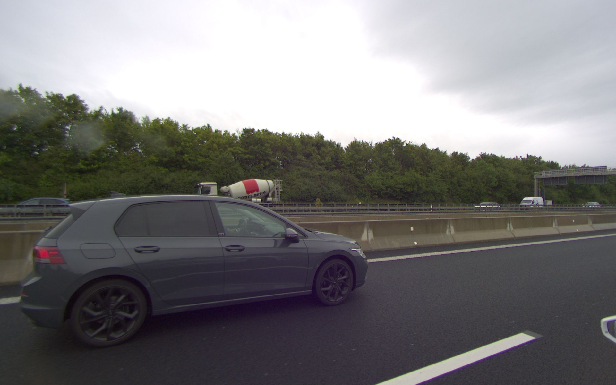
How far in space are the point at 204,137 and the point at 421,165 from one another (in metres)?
42.9

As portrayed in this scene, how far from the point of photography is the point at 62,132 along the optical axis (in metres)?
38.8

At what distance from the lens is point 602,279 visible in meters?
5.90

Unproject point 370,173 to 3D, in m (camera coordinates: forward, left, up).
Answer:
(55.58, -10.59, 3.67)

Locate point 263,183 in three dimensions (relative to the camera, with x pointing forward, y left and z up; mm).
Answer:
(32762, 4834, 1100)

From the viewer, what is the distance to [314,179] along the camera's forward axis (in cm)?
5166

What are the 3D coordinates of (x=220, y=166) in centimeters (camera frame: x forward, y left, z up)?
(4485, 1279, 380)

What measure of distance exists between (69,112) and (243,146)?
22665 millimetres

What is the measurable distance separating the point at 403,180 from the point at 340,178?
1263 centimetres

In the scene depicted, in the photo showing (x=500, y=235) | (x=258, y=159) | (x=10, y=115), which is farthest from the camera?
(x=258, y=159)

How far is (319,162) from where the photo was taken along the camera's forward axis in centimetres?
5800

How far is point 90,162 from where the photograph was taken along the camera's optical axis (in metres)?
38.6

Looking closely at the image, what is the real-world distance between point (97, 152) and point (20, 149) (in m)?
7.15

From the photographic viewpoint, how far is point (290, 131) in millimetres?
56606

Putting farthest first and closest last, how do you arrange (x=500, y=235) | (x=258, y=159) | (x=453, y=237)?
(x=258, y=159), (x=500, y=235), (x=453, y=237)

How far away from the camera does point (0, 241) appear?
2732 mm

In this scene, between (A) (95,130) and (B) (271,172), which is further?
(B) (271,172)

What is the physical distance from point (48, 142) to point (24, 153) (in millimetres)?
4409

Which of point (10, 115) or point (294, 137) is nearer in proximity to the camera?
point (10, 115)

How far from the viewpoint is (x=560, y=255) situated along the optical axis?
822cm

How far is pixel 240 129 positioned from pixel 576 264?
1934 inches

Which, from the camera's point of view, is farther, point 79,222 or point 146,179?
point 146,179

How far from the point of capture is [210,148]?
4875 centimetres
